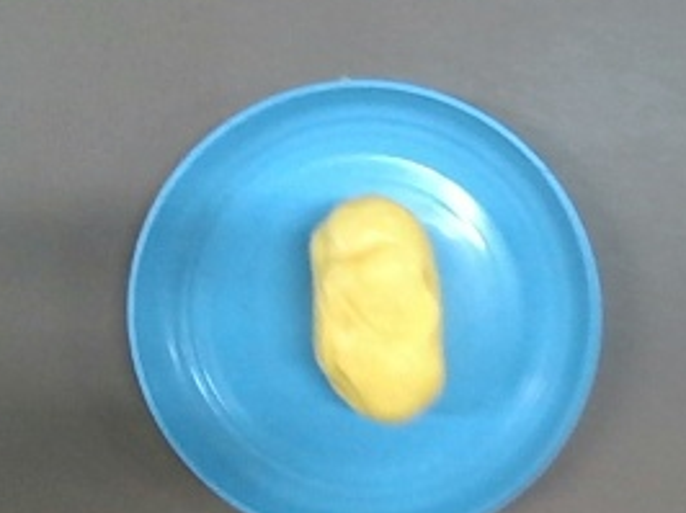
[INFO] the yellow potato at (377,287) breadth: 2 inches
[INFO] the yellow potato at (377,287) max extent: 4 inches
[INFO] the yellow potato at (377,287) distance from lens: 15 inches
[INFO] the plate at (238,395) camera range: 17 inches
